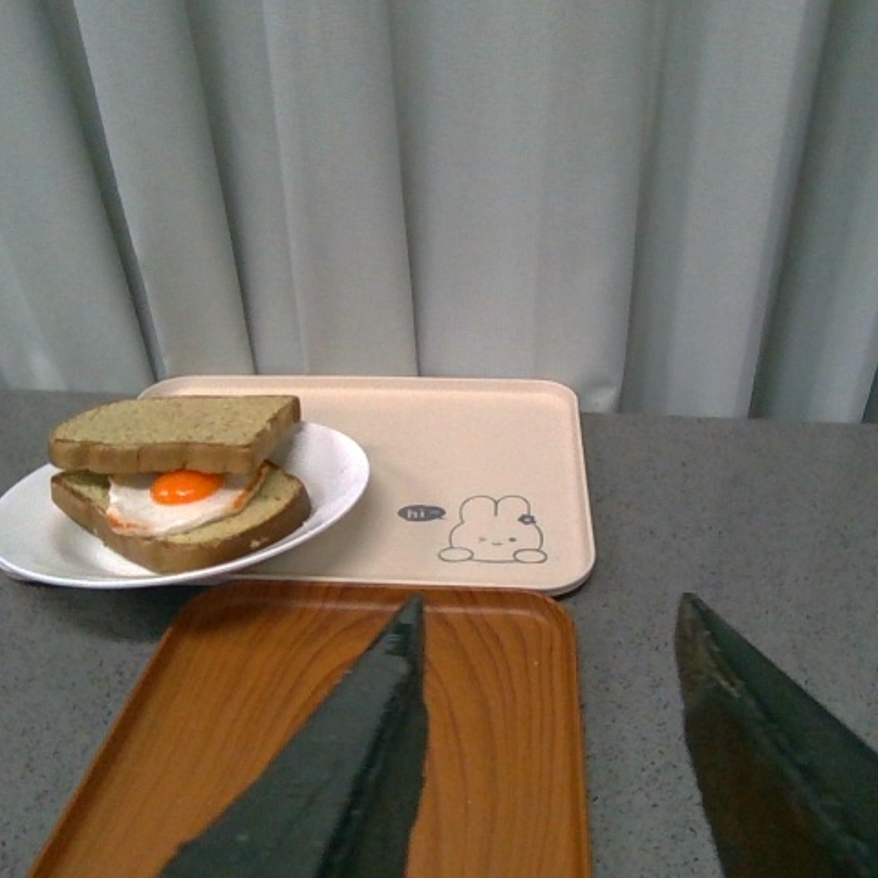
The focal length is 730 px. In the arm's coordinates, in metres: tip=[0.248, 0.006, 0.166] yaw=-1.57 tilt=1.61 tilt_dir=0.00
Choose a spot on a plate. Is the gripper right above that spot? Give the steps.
Plate: pixel (33, 544)
Going straight down, the gripper lands: below the picture
Gap right in the picture ≈ -0.289 m
Gap up in the picture ≈ 0.290 m
Picture right, in the arm's axes = (cos(yaw), sin(yaw)) = (cos(-1.57), sin(-1.57)) = (0.001, -1.000)
Picture up, in the arm's axes = (-sin(yaw), cos(yaw)) = (1.000, 0.001)
Move = gap right · picture right + gap up · picture up = -0.289 · (0.001, -1.000) + 0.290 · (1.000, 0.001) = (0.290, 0.289) m
Target = tip + move = (0.248, 0.006) + (0.290, 0.289) = (0.538, 0.295) m
Distance to move = √(0.290² + 0.289²) = 0.409 m
Lined up (within 0.02 m)? 0.409 ≥ 0.02, so no
